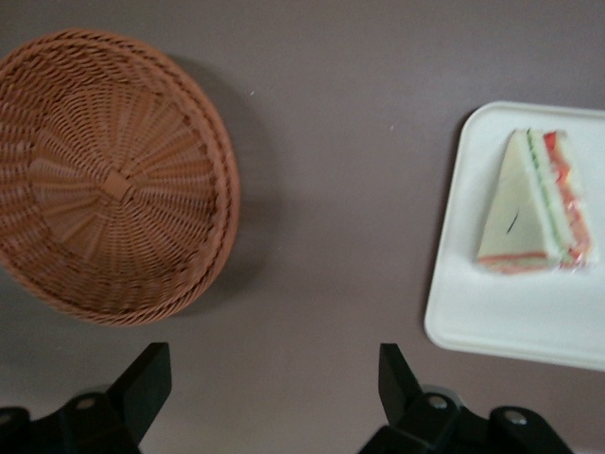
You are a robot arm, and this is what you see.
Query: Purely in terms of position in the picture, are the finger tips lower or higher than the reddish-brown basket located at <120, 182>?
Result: Lower
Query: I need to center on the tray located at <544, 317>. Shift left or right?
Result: Right
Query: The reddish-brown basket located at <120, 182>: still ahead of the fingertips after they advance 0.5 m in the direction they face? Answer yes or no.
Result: No
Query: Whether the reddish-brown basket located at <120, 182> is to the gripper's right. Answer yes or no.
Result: No
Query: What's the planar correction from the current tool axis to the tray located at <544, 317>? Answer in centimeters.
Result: 28.1 cm right / 8.2 cm down
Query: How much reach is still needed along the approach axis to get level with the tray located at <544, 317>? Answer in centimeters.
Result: 23.1 cm
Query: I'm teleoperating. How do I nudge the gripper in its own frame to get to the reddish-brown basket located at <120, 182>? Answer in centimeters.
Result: 18.9 cm left / 6.6 cm up / 25.3 cm forward
